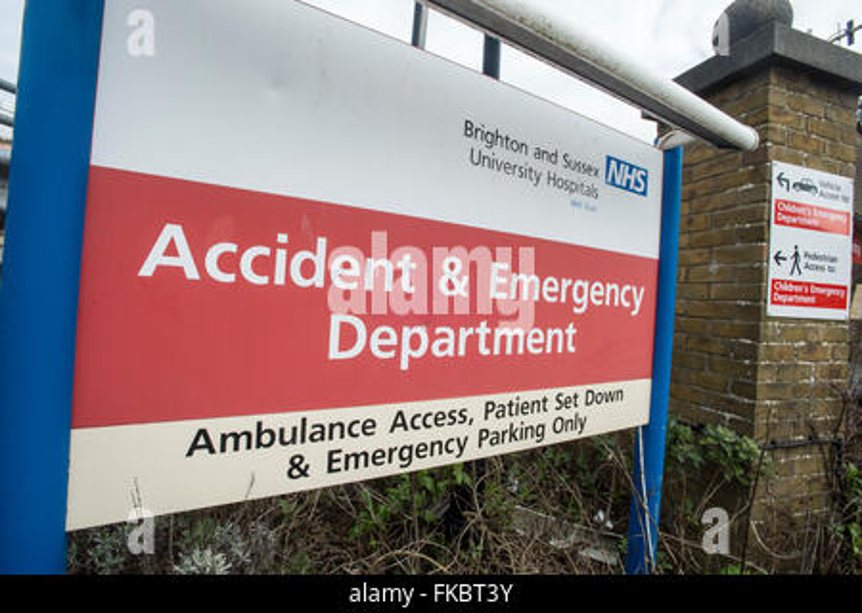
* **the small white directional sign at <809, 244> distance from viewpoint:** 198cm
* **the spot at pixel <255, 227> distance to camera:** 99cm
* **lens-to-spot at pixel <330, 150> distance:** 105cm
